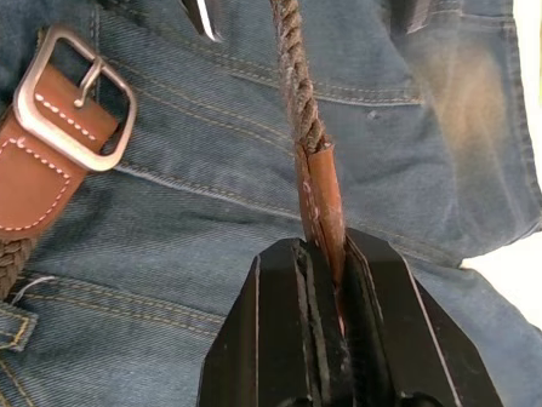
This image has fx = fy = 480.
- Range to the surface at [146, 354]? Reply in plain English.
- The distance between the lens and the surface at [146, 354] is 195 millimetres.
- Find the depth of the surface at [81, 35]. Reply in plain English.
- From the lens, the surface at [81, 35] is about 181 millimetres away.
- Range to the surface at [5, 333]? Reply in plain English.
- The distance from the camera to the surface at [5, 333] is 156 millimetres.
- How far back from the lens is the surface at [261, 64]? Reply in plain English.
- The range from the camera to the surface at [261, 64] is 241 millimetres.
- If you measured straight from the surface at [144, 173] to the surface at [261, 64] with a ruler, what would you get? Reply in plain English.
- The distance separating the surface at [144, 173] and the surface at [261, 64] is roughly 87 millimetres.
